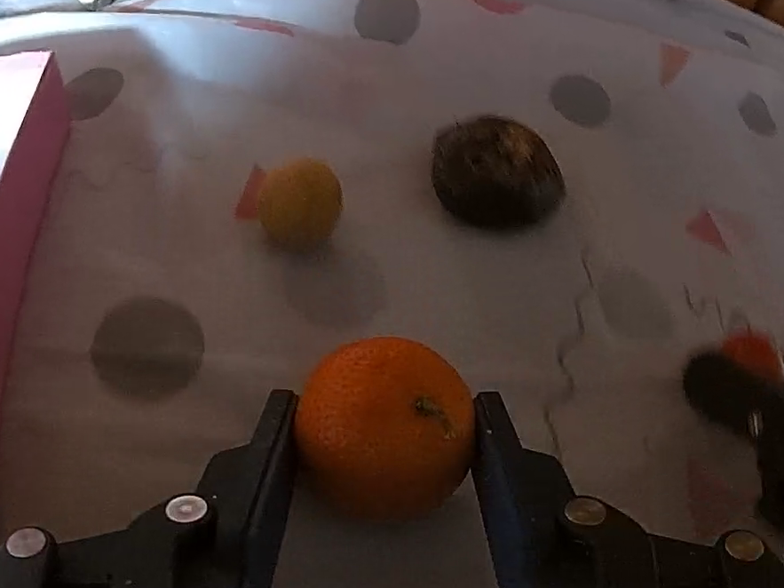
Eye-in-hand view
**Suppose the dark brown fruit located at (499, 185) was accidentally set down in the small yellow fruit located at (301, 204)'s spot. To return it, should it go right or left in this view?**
Right.

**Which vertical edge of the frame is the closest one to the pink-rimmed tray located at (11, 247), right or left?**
Left.

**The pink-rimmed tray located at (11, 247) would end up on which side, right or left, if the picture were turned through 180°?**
Right.

